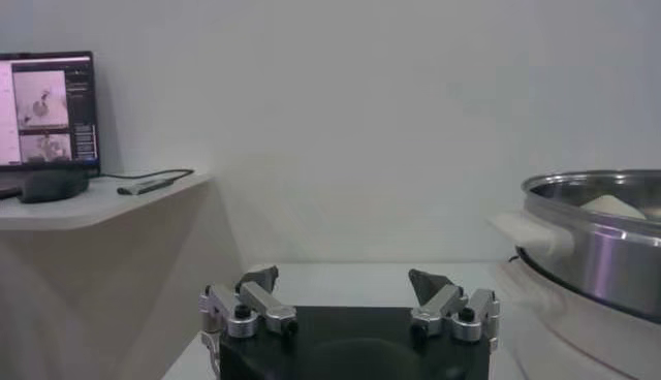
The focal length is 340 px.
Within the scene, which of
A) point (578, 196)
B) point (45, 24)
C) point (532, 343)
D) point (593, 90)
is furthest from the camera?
point (45, 24)

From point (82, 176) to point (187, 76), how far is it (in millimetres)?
280

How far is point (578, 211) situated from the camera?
0.914 ft

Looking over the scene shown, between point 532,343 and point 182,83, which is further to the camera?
point 182,83

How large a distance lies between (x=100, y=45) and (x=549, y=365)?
91.9cm

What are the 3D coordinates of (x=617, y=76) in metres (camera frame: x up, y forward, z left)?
(0.216, 0.615, -0.522)

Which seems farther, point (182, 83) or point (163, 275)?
point (163, 275)

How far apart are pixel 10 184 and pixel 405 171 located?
27.35 inches

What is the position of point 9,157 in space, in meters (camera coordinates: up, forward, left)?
(0.081, 0.716, 0.680)

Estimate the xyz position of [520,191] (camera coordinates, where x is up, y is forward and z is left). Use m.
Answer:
(0.008, 0.662, -0.370)

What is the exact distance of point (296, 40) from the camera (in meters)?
0.660

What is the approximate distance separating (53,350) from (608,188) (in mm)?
1182

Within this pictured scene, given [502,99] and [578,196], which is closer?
[578,196]

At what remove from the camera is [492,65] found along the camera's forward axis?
2.074 ft

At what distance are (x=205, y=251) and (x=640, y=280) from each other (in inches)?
28.15

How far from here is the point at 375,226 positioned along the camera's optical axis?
0.700 meters

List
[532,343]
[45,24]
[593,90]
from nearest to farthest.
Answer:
[532,343] < [593,90] < [45,24]

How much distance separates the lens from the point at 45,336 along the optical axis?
0.832m

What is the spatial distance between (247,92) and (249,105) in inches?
1.05

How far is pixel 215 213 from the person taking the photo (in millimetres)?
734

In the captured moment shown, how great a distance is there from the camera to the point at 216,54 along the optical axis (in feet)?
2.231

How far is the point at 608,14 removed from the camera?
1.971 ft

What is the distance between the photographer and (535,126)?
64.1cm
